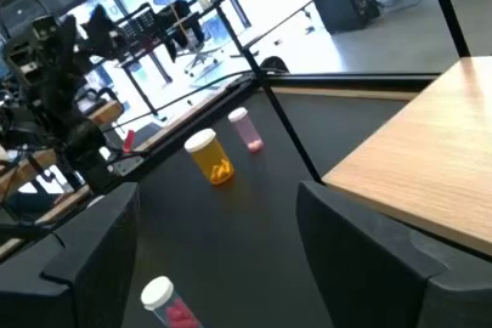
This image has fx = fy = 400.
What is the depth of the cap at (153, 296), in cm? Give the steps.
Actual size ≈ 2.6 cm
Opposite edges: (144, 306), (169, 281)
Size in the image = √((169 - 144)² + (306 - 281)²) = 35 px
Distance from the camera = focal length · actual size / size in the image = 400 · 2.6 / 35 = 29.7 cm
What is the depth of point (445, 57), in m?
2.17
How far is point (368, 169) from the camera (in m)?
0.32
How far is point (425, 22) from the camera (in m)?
2.71
